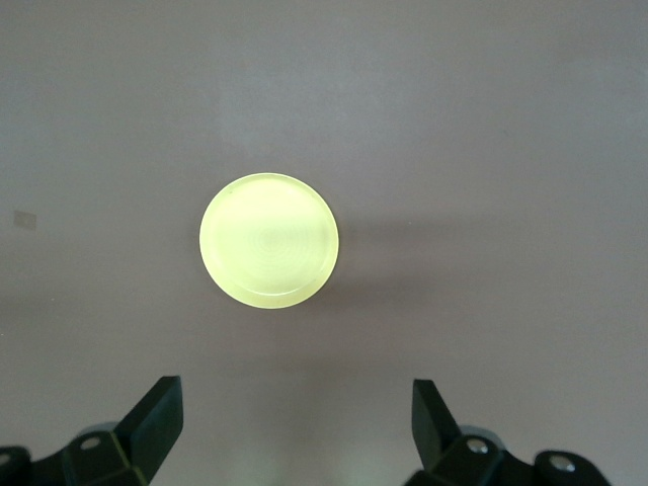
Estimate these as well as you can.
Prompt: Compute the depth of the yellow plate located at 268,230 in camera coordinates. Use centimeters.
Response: ~53.4 centimeters.

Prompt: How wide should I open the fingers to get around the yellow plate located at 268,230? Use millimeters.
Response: ~187 millimeters.

